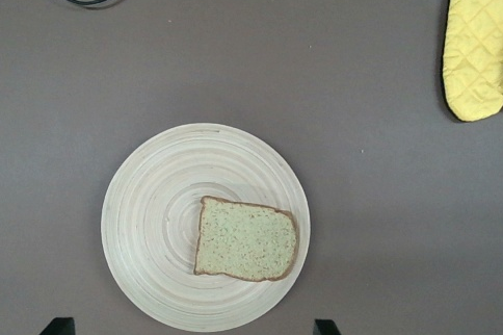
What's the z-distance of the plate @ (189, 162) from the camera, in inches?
23.6 inches.

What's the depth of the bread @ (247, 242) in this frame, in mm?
584 millimetres, roughly.

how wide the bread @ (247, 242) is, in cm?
I'd say 14.1 centimetres.

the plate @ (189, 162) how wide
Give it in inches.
12.0 inches, roughly.

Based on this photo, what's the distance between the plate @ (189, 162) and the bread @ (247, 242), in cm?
Roughly 14.6 centimetres in a straight line.

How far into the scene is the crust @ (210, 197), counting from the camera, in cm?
Around 59.9 centimetres.

